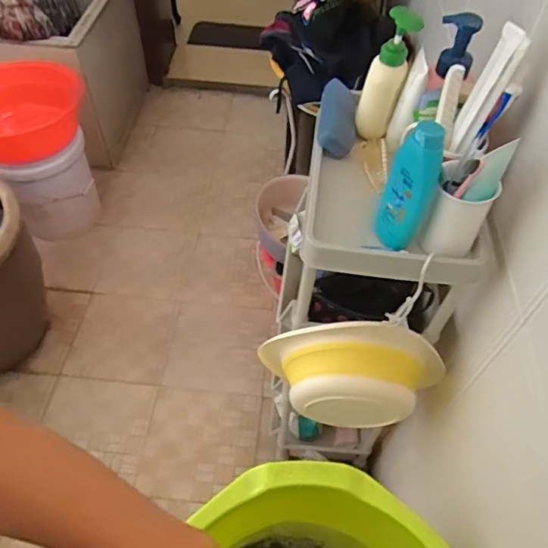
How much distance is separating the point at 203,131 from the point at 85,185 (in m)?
0.64

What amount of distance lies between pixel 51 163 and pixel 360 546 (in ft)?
5.20

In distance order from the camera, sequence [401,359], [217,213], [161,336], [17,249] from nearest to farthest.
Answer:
[401,359]
[17,249]
[161,336]
[217,213]

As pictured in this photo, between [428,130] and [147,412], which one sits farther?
[147,412]

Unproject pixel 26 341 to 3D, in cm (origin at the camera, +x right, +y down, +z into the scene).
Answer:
(-78.0, 21.3, 153.2)

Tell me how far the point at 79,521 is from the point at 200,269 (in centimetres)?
157.3

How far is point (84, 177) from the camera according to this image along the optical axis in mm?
1853

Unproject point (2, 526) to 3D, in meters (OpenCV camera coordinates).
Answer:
(-0.198, 0.184, 0.356)

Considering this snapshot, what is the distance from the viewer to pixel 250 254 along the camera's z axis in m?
1.93

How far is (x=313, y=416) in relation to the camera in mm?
816

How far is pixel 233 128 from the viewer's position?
88.09 inches

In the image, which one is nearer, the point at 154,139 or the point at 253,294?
the point at 253,294

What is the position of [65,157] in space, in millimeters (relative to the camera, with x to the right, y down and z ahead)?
(-742, -416, 1732)

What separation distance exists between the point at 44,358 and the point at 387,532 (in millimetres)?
1378

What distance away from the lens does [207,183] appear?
2.18m

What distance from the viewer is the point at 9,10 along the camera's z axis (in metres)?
1.51

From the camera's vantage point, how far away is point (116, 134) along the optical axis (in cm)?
227.0

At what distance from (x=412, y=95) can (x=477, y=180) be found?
0.624ft

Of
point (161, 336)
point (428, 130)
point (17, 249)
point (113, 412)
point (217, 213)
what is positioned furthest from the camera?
point (217, 213)

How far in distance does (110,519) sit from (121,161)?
210.0 centimetres

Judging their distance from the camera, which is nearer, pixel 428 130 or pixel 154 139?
pixel 428 130

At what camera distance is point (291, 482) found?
24.69 inches

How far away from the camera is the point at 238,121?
2.23 metres
